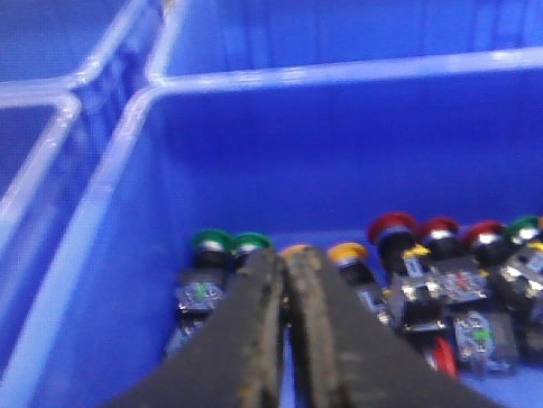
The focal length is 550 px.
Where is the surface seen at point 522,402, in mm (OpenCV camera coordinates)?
(165, 130, 375)

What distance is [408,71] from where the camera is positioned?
1.299ft

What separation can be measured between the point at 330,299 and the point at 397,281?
12.01 inches

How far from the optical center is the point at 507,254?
42.7 centimetres

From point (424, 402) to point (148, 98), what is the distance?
370 mm

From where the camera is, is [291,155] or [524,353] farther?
[291,155]

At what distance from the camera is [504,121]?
41.1 cm

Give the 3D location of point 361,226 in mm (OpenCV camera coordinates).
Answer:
(79, 19, 482)

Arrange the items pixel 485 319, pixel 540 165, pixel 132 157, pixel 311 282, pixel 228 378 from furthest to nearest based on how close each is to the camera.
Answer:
pixel 540 165 → pixel 485 319 → pixel 132 157 → pixel 311 282 → pixel 228 378

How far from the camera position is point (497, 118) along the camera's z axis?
410 millimetres

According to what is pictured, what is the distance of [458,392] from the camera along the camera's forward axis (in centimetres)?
6.7

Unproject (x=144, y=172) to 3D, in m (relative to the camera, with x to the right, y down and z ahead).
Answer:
(-0.088, -0.022, 0.382)

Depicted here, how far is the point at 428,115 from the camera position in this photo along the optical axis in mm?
410

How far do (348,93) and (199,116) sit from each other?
4.46 inches

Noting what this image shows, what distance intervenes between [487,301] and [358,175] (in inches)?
5.22

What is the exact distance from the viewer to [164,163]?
1.390ft

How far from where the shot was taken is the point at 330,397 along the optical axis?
0.07 metres

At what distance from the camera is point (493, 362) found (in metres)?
0.38

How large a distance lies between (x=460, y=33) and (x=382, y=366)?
673mm

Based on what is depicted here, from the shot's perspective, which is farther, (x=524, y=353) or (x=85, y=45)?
(x=85, y=45)

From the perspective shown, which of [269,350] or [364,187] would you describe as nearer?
[269,350]

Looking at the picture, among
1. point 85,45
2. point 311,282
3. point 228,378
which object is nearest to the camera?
point 228,378

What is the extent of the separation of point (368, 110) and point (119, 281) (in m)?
0.21
